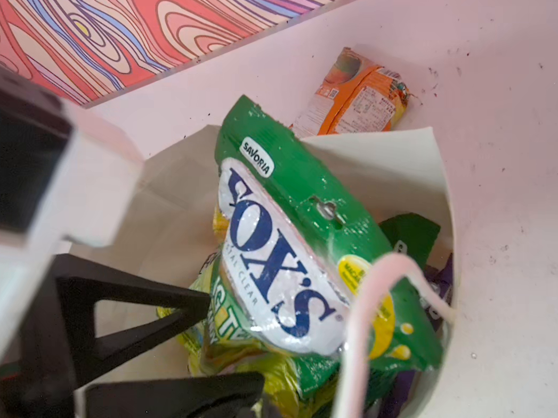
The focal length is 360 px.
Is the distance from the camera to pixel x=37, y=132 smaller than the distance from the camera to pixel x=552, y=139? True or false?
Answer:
true
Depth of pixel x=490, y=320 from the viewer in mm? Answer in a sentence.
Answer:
The distance from the camera to pixel x=490, y=320 comes out to 334 mm.
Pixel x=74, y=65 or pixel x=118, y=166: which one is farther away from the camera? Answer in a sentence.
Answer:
Of pixel x=74, y=65 and pixel x=118, y=166, the more distant from the viewpoint is pixel x=74, y=65.
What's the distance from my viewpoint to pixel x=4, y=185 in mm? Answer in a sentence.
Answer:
The distance from the camera to pixel x=4, y=185 comes out to 77 mm.
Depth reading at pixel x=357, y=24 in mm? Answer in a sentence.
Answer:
Relative to the camera, pixel x=357, y=24 sits at a depth of 528 mm.
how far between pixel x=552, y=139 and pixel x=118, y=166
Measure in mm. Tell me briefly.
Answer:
The Euclidean distance from pixel x=552, y=139 to pixel x=118, y=166 measures 410 mm.
